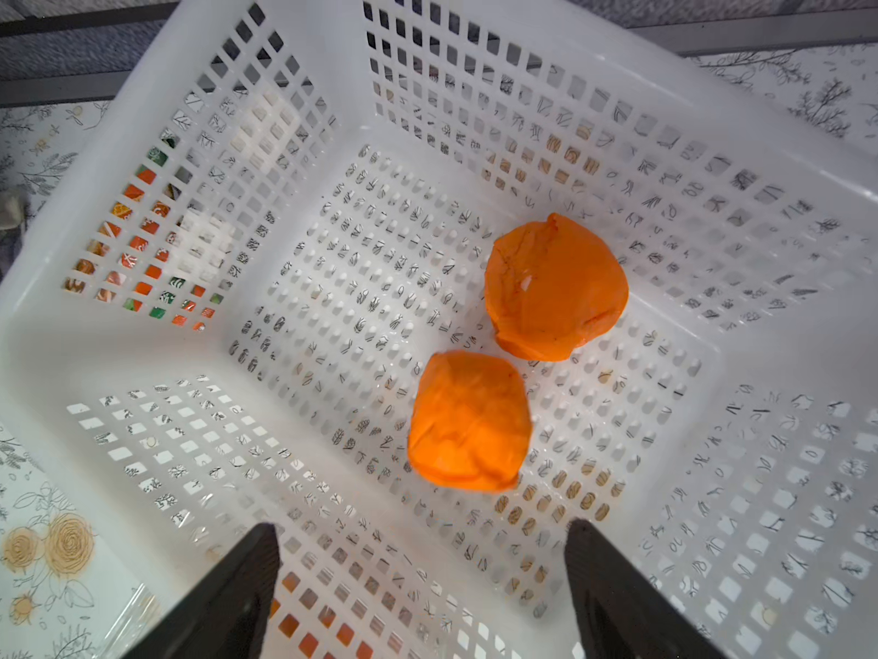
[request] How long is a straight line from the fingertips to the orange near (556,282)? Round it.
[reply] That's about 13 cm.
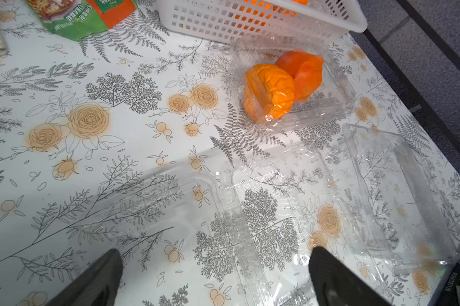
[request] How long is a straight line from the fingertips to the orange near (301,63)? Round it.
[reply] That's about 27 cm.
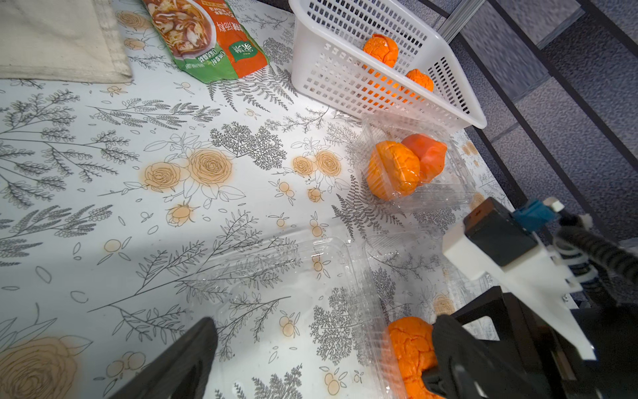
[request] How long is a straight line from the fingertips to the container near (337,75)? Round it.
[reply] That's about 29 cm.
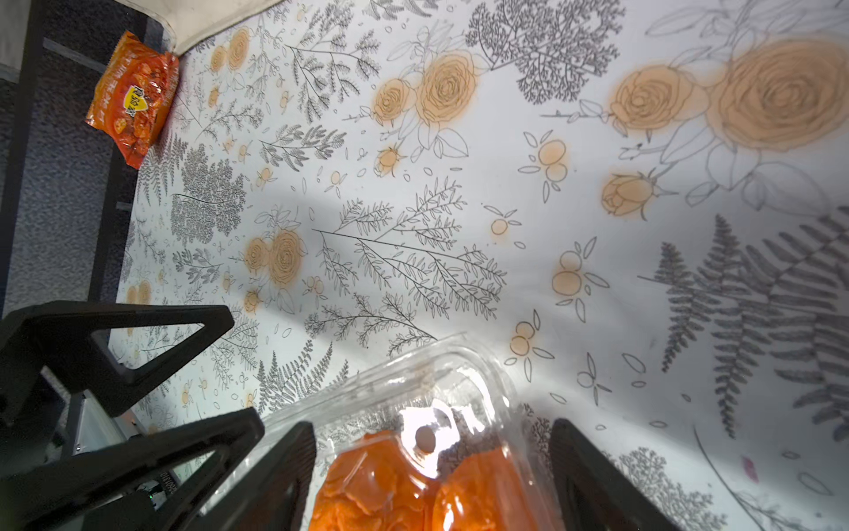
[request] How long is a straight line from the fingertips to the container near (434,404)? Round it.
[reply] That's about 8 cm.
